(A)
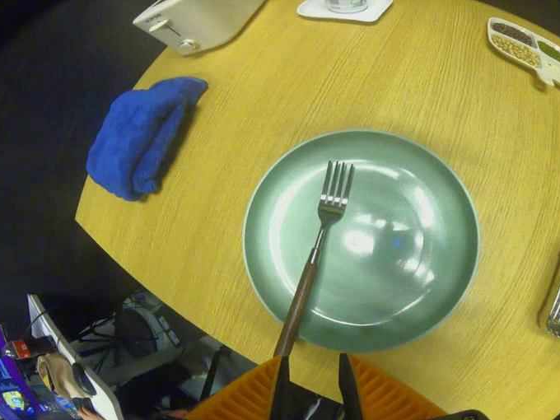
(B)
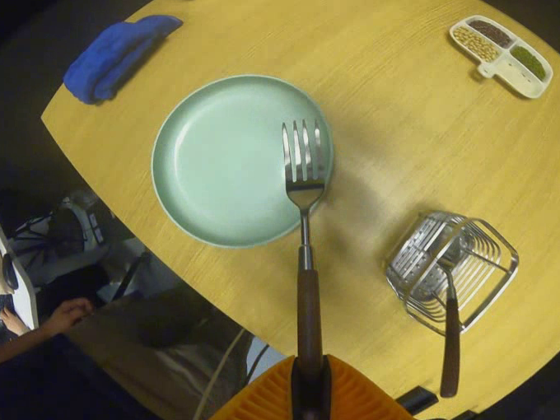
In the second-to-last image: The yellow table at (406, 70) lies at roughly 247 mm from the camera.
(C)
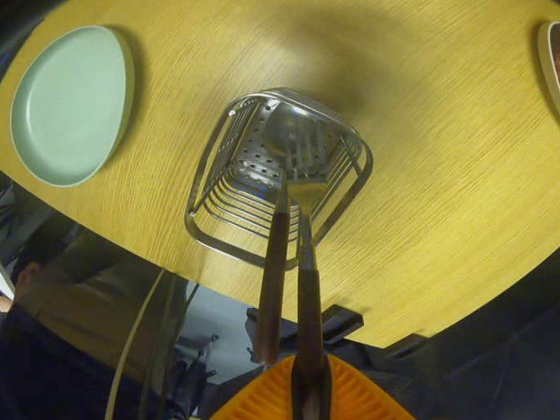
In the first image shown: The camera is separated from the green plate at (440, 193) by 202 mm.
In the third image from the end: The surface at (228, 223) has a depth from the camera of 292 mm.
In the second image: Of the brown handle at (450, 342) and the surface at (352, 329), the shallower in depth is the brown handle at (450, 342).
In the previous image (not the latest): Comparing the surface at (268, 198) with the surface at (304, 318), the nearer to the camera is the surface at (304, 318).
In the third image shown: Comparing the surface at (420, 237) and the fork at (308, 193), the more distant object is the surface at (420, 237).
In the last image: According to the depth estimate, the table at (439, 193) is 214 mm from the camera.
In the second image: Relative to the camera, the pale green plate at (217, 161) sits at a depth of 299 mm.
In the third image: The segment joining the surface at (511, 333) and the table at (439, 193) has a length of 509 mm.
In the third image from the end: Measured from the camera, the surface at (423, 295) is 191 mm away.
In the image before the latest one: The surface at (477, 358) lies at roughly 230 mm from the camera.
